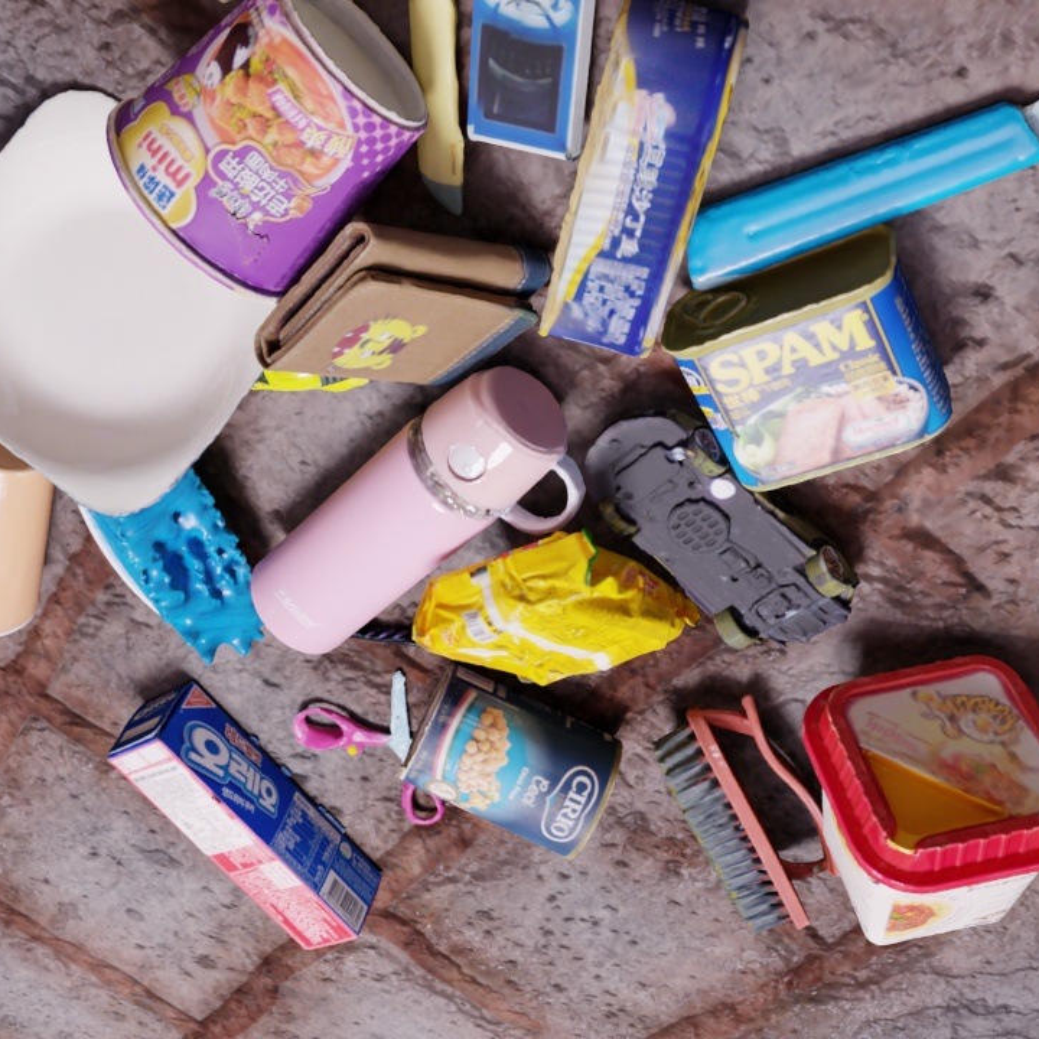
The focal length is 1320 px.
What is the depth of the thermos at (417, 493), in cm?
68.2
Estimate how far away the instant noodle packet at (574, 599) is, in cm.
67.3
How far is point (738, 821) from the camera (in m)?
0.72
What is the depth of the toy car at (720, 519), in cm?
64.6
